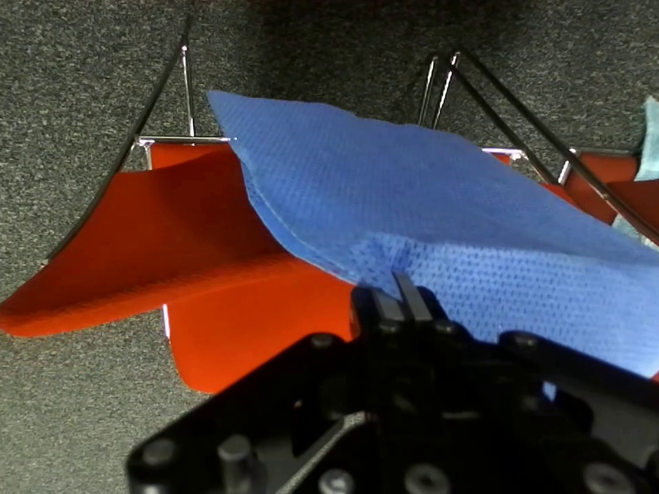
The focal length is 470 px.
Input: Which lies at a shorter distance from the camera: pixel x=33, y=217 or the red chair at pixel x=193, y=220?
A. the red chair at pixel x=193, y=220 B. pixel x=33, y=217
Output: A
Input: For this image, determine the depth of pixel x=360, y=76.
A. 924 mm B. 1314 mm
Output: A
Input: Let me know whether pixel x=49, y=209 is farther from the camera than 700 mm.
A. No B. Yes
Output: B
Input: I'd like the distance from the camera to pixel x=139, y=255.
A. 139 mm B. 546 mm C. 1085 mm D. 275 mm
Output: D
